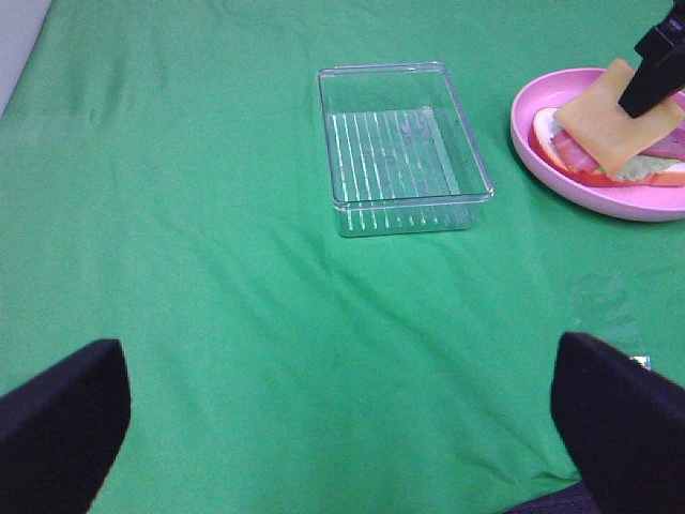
The z-distance from the camera to the spot at (537,141) is 0.51 m.
Of the spot at (322,428) and the spot at (332,156), the one with the larger depth is the spot at (332,156).
The camera is separated from the spot at (274,497) by 0.33 m.
From the viewpoint of this photo, the spot at (678,116) is 0.44 m away.
Seen from the camera, the spot at (34,230) lies at a depth of 0.46 m.
